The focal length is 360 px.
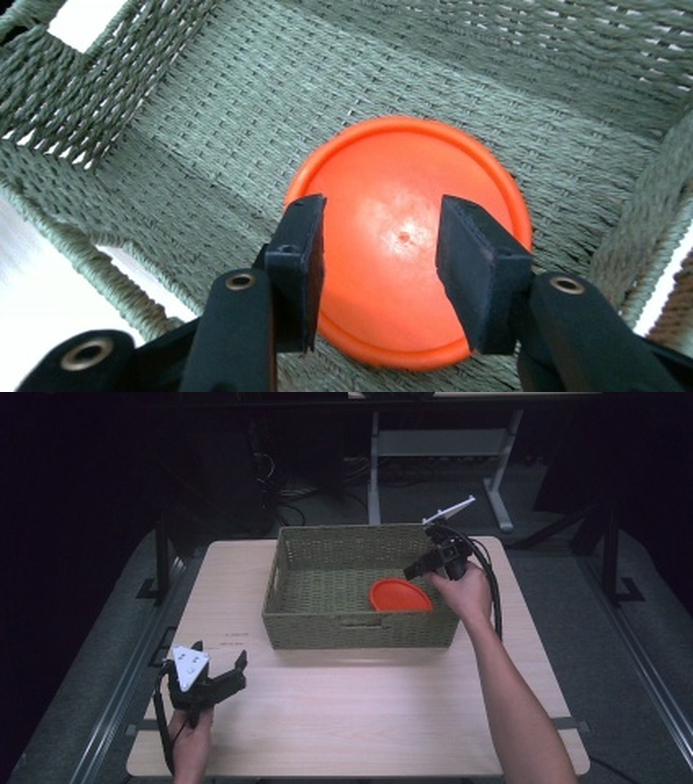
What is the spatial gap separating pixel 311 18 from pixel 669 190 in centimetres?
27.7

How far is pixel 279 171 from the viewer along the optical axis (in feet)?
0.910

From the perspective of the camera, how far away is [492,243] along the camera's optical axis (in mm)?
75

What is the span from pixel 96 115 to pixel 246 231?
0.554ft

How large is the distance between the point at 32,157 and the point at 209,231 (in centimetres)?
13.5

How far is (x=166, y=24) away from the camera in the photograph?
30.9cm

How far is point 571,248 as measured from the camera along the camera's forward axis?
0.209 m

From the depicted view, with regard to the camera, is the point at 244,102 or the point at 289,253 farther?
the point at 244,102

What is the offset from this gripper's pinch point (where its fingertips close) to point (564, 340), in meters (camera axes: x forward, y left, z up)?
(-0.059, -0.024, -0.015)

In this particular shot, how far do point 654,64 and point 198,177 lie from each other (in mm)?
319

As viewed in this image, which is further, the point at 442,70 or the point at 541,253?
the point at 442,70

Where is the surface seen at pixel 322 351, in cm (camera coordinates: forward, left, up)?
(23.1, 1.5, -10.2)

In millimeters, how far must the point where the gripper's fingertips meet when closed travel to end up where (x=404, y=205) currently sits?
120

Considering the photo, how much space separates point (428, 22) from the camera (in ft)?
0.898

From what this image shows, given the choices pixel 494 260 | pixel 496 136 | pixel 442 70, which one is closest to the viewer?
pixel 494 260

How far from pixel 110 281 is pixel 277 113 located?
18.1cm

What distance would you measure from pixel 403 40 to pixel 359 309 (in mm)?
205

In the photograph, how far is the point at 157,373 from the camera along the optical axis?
0.061 m

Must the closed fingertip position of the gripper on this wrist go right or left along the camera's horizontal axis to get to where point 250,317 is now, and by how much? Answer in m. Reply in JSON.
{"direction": "left", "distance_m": 0.025}

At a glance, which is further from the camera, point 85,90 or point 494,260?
point 85,90

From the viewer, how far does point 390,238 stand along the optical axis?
22.6 centimetres

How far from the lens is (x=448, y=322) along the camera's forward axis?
0.204 meters

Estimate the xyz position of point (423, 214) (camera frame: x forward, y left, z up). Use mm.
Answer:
(225, -49, -12)

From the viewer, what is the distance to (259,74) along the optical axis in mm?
308

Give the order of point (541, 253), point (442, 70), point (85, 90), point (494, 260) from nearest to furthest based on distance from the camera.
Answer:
1. point (494, 260)
2. point (541, 253)
3. point (442, 70)
4. point (85, 90)

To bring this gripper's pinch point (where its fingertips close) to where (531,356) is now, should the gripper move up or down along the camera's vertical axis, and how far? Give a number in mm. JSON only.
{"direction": "down", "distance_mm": 24}

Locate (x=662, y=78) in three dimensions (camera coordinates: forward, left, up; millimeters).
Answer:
(207, -186, 70)
